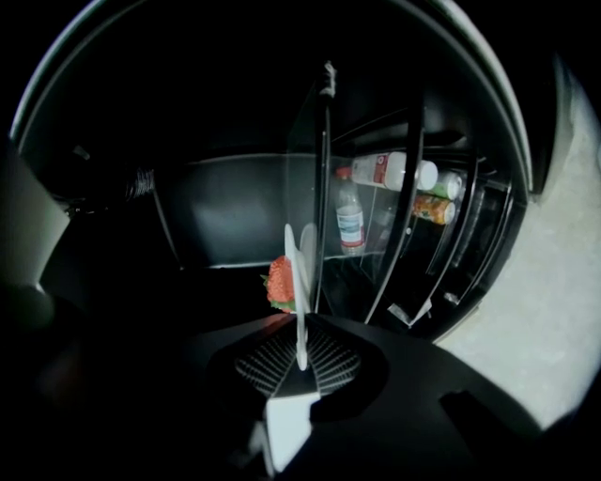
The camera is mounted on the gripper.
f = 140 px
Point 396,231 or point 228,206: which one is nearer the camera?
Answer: Point 396,231
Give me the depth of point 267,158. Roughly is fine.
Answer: 265 mm
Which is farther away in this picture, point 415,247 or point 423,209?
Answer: Point 415,247
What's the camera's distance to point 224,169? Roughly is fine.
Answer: 262 mm
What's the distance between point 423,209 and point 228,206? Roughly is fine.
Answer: 490 mm
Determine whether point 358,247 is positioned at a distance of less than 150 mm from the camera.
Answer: Nope
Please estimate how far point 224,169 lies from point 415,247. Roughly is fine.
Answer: 586 mm
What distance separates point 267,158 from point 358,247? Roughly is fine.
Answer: 307 mm
